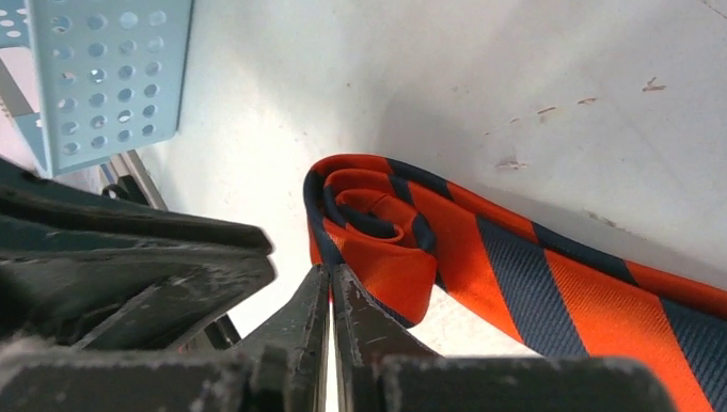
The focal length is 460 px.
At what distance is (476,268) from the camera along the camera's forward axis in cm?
15.5

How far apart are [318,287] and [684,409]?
100mm

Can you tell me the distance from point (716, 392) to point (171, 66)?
27.7 cm

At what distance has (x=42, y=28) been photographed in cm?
19.4

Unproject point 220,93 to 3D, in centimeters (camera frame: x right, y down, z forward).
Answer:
(-8.1, -6.3, 25.4)

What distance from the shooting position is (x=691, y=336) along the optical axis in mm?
117

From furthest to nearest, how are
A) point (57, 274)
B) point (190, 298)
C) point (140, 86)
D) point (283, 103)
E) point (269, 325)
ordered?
point (140, 86) → point (283, 103) → point (190, 298) → point (57, 274) → point (269, 325)

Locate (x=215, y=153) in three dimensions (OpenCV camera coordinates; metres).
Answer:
(-0.091, -0.032, 0.278)

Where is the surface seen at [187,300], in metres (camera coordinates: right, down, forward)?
(-0.058, 0.031, 0.148)

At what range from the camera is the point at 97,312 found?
0.137 meters

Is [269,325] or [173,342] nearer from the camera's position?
[269,325]

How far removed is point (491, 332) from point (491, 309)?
2.2 centimetres

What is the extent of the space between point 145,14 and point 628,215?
23.1 cm

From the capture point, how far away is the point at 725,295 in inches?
4.62

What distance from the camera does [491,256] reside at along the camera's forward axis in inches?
5.92

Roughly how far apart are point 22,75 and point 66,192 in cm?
23.4

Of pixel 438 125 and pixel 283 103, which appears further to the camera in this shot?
pixel 283 103

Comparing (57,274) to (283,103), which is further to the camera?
(283,103)

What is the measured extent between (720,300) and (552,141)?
0.188 ft

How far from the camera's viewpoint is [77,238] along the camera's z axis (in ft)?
0.417

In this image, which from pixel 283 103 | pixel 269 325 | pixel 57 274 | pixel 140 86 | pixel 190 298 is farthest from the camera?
pixel 140 86

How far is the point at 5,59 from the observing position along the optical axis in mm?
308

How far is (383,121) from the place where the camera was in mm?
180
